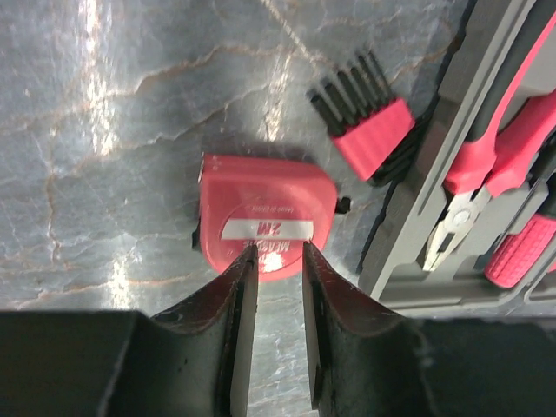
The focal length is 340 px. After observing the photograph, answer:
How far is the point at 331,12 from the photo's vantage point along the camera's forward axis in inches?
4.94

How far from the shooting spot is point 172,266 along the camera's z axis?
170mm

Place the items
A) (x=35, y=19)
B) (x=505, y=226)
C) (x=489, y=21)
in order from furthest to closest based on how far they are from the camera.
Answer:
(x=505, y=226) → (x=489, y=21) → (x=35, y=19)

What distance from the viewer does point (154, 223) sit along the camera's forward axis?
15.4cm

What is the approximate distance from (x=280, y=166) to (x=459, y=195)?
0.091 m

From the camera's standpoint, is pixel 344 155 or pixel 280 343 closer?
pixel 344 155

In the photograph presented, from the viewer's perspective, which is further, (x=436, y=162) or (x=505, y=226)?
(x=505, y=226)

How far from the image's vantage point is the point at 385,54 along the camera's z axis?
140mm

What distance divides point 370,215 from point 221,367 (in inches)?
5.59

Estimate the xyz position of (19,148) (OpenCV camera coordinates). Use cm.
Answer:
(-9.6, -2.2, 12.2)

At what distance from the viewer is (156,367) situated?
0.039 m

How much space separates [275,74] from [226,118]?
0.026 meters

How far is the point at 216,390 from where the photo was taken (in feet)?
0.204

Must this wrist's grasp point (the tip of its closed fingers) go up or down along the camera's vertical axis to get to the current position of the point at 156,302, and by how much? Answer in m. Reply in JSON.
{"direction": "down", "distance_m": 0.030}

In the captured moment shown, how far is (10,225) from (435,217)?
0.622 feet

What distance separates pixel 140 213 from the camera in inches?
5.87

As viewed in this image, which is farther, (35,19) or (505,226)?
(505,226)

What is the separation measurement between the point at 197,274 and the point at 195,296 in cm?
9.0

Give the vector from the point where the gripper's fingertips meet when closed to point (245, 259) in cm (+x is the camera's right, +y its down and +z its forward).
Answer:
(-1.2, -0.1, -2.4)

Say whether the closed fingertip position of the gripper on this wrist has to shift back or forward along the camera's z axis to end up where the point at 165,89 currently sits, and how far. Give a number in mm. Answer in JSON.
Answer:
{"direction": "back", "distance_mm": 24}

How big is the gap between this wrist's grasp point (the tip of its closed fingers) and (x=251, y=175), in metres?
0.038

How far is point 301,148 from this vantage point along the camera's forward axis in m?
0.153

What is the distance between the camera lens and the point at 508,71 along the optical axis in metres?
0.131

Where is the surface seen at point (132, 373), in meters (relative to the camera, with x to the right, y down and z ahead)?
(-0.015, 0.016, 0.033)

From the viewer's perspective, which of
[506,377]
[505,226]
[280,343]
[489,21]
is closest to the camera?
[506,377]

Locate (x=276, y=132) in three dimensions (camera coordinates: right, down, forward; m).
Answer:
(-0.003, -0.033, 0.146)

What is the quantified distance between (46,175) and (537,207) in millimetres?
243
